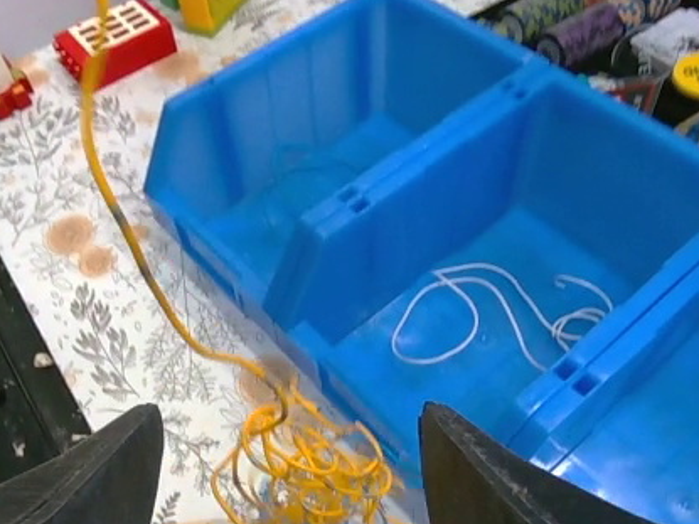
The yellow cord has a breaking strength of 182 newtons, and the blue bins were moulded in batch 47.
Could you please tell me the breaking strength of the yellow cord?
The yellow cord's breaking strength is 182 newtons.
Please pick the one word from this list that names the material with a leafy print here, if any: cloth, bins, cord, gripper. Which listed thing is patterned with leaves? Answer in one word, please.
Cloth
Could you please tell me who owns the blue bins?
The photo can't show that.
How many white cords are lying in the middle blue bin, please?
There is one white cord in the middle blue bin.
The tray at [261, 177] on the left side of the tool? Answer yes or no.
Yes.
